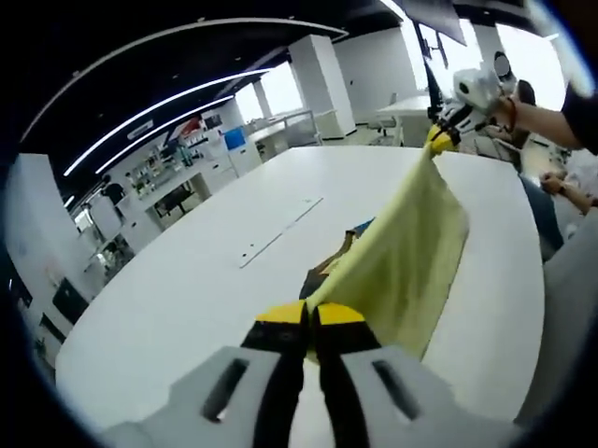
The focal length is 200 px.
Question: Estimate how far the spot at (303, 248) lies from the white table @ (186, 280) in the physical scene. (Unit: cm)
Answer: 32

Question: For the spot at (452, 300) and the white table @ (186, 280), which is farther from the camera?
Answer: white table @ (186, 280)

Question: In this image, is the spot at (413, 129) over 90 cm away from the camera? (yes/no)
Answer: Yes.

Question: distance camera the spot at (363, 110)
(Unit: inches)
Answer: 176

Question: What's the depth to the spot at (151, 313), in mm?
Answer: 343

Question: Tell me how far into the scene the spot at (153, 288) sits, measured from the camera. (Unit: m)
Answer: 0.42

